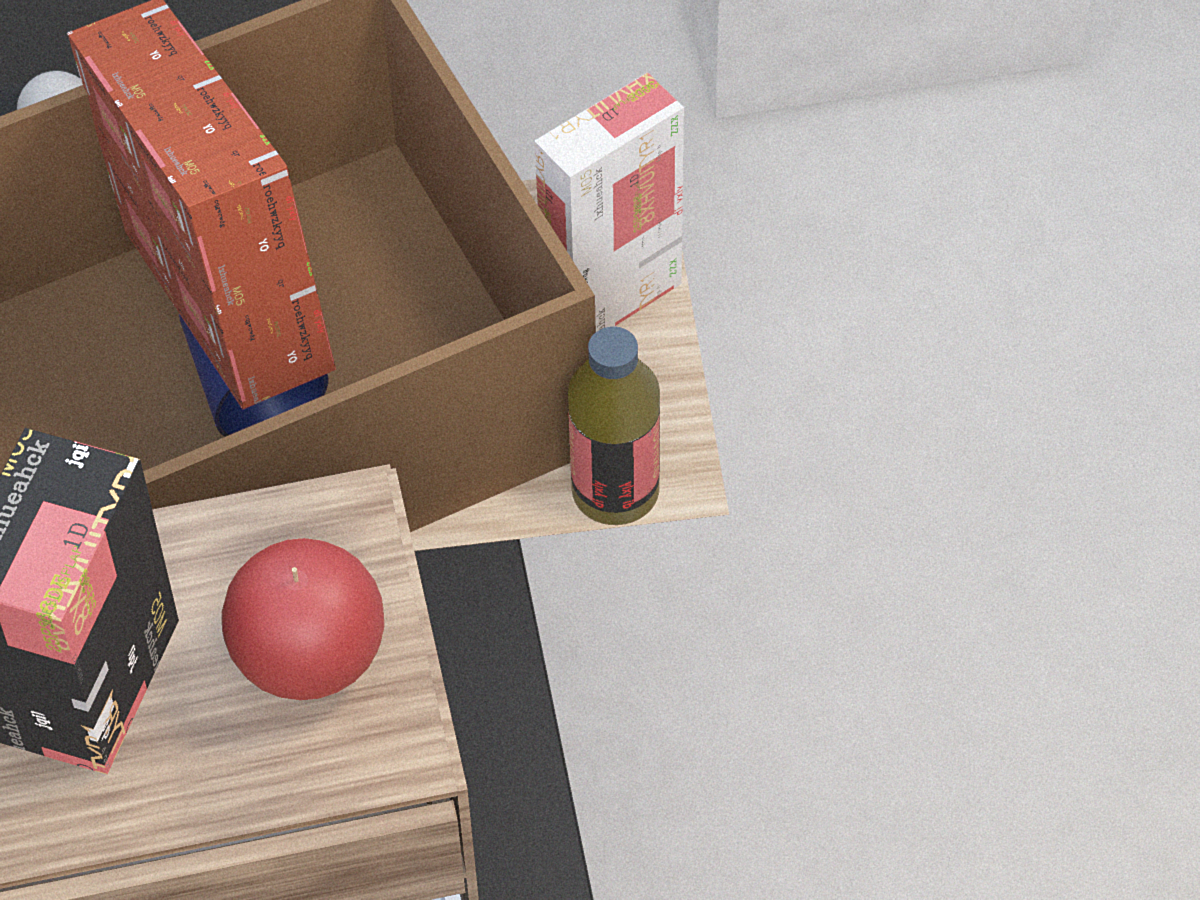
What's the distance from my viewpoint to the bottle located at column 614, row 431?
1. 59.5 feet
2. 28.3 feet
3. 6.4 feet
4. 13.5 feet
3
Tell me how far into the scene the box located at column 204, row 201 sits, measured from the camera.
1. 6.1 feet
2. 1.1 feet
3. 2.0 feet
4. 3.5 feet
1
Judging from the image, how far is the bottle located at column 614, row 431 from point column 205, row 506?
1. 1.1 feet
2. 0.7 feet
1
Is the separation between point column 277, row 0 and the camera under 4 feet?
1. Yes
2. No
2
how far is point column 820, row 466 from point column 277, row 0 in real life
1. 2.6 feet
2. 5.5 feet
1
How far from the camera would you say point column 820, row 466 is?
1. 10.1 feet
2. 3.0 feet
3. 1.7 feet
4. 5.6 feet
1
